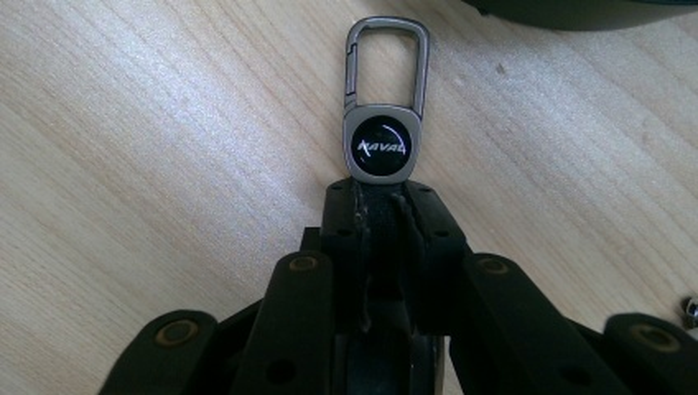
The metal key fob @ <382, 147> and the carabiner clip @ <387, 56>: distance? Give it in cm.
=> 3.0
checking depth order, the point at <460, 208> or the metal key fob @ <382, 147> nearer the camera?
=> metal key fob @ <382, 147>
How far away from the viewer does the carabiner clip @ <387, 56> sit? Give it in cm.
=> 9.6
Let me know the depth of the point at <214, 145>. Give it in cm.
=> 10.3
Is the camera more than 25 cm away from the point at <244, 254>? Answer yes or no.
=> no
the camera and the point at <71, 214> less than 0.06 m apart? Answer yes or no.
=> no
